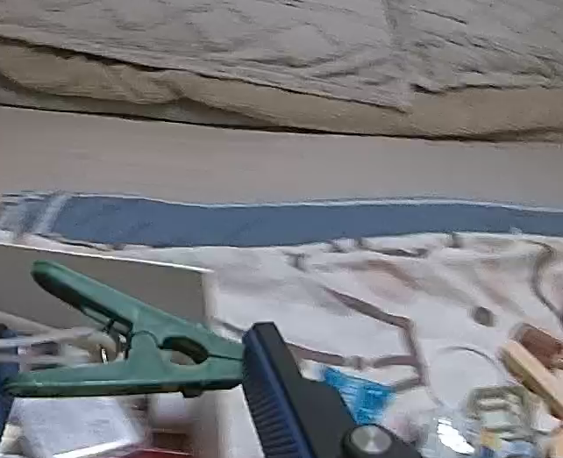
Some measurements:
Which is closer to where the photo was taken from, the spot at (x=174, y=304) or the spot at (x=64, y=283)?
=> the spot at (x=64, y=283)
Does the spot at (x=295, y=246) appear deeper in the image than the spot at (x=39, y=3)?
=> no
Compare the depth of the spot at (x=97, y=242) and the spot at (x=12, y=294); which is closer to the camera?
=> the spot at (x=12, y=294)
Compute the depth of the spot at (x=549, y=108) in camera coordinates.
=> 0.867 meters
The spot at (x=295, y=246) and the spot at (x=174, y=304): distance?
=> 0.210 meters
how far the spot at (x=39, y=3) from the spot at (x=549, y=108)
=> 0.886 meters
